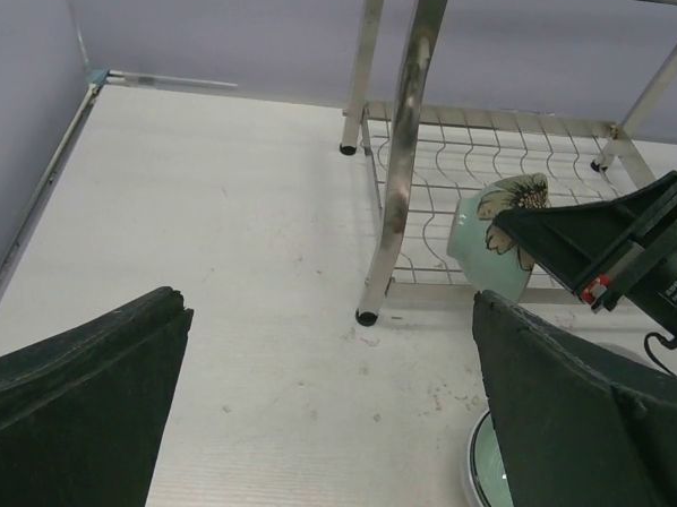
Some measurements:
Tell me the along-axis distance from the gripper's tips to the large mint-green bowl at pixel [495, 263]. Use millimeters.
151
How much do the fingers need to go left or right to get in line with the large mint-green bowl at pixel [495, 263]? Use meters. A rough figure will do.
right 0.12
